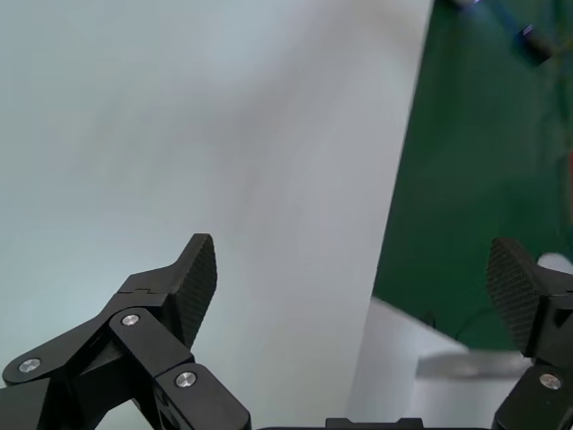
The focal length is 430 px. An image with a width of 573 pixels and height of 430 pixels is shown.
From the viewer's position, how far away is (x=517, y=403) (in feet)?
0.247

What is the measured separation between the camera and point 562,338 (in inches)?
3.65

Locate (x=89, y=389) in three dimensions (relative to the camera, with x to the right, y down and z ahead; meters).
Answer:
(-0.045, 0.040, 0.102)

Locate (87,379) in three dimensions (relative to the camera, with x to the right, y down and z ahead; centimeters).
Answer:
(-4.5, 3.7, 10.1)

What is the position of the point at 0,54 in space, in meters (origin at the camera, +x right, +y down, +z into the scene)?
(-0.233, -0.132, 0.378)

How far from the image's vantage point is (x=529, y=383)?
7.9cm

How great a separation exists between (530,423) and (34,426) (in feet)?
0.289

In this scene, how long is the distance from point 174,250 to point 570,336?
14.36 inches

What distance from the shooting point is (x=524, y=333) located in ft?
0.401

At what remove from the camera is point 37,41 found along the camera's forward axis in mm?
396

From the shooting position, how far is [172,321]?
12.3 cm

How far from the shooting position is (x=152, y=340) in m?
0.102

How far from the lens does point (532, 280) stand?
0.394 ft

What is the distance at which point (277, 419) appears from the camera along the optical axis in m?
0.434
